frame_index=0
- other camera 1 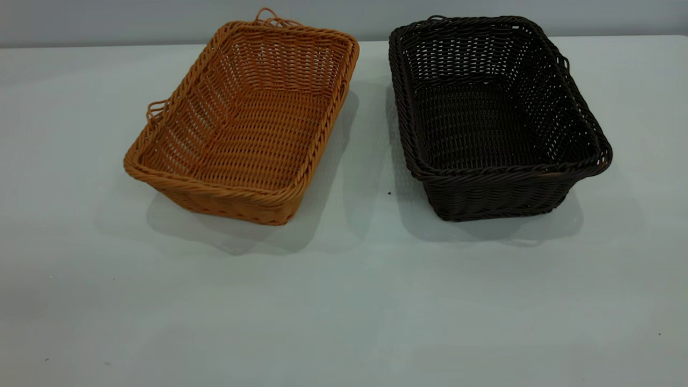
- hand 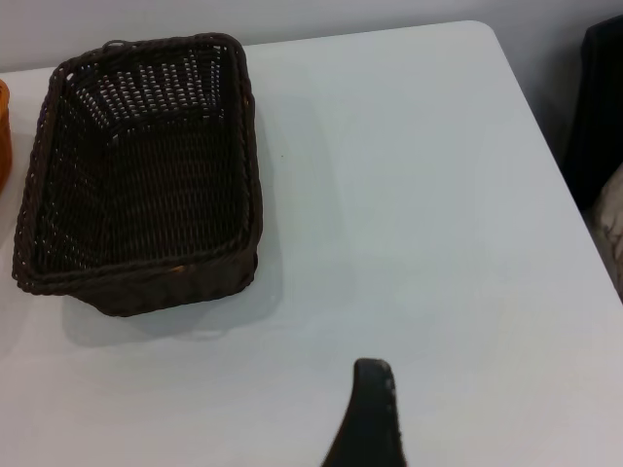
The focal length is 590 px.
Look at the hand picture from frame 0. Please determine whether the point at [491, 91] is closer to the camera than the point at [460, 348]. no
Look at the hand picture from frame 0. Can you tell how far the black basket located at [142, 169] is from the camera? 61.1 cm
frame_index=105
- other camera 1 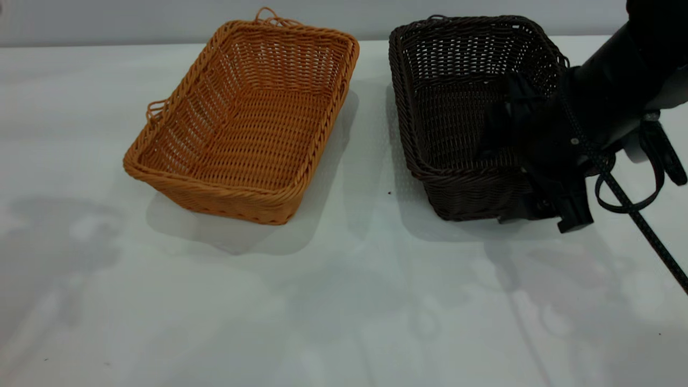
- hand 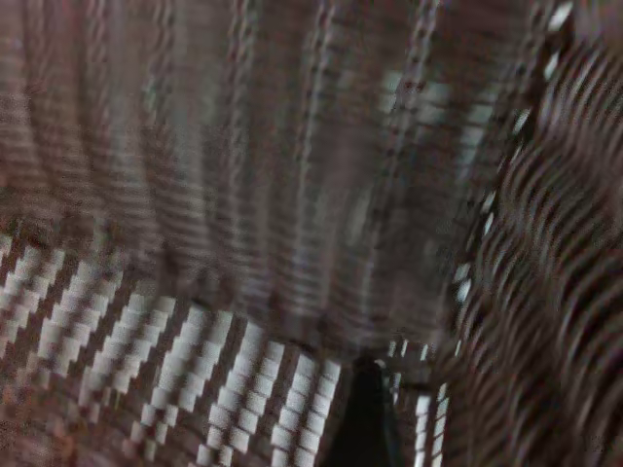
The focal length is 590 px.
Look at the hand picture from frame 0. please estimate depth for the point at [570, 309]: 50.4 cm
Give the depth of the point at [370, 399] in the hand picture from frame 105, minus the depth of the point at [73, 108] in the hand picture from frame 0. -47.7 cm
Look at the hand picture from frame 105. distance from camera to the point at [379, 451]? 9.1 cm
